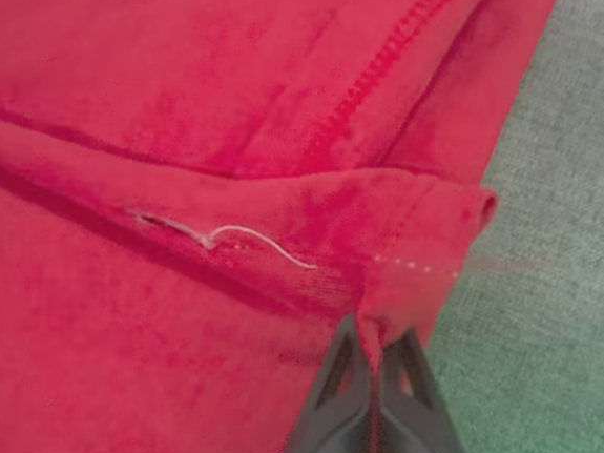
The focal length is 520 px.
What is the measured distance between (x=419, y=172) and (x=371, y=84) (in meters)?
0.021

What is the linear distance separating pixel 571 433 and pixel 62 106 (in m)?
0.135

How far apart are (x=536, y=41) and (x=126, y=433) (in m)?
0.122

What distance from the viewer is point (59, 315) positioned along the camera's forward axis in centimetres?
11.7

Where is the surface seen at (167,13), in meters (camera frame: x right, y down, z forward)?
(-0.033, -0.052, 0.133)

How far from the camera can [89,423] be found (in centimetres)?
10.9

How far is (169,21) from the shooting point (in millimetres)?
132

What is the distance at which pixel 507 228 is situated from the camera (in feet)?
0.360

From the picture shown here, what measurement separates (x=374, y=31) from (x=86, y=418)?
100mm

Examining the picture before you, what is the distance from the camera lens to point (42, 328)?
0.382ft

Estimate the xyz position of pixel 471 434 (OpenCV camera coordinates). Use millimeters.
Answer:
(34, 42, 101)

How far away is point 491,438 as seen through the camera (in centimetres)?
10.0

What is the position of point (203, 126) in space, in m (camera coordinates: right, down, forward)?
(-0.022, -0.022, 0.122)

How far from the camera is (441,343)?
106mm

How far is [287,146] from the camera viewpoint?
0.370 ft

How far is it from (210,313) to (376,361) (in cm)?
3.9

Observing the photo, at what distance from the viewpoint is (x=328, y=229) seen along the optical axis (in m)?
0.103

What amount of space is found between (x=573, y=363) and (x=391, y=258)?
4.4 centimetres
